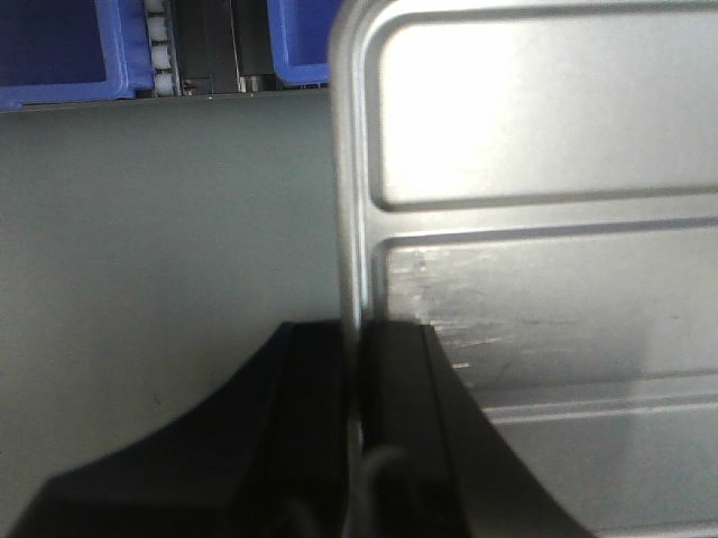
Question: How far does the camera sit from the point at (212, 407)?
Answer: 8.1 cm

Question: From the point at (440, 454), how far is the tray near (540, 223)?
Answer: 6.8 cm

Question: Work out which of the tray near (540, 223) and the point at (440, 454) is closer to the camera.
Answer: The point at (440, 454)

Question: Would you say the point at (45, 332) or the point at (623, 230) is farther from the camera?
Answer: The point at (45, 332)

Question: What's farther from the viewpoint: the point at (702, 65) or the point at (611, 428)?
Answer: The point at (611, 428)

